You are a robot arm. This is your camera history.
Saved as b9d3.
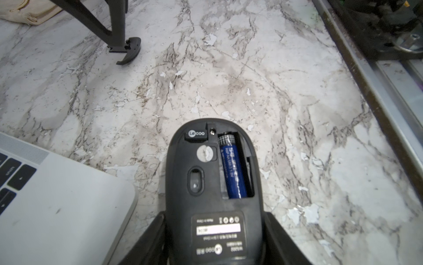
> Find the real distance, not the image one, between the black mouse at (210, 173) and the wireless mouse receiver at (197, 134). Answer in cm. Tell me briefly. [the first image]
Straight line: 2.5 cm.
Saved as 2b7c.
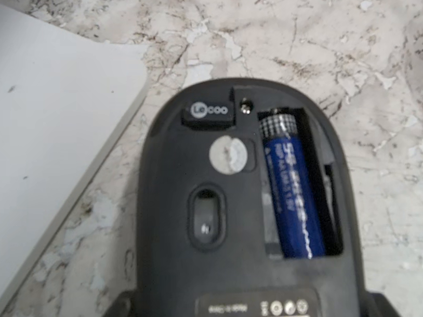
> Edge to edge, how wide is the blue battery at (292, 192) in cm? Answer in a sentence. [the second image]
My estimate is 1.0 cm.
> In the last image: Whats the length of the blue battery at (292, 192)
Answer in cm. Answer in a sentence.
I'd guess 3.6 cm.
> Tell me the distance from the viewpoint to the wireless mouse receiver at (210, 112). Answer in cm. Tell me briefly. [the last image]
About 9.6 cm.
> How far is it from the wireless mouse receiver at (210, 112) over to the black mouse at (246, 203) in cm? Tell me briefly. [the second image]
Straight line: 2.5 cm.
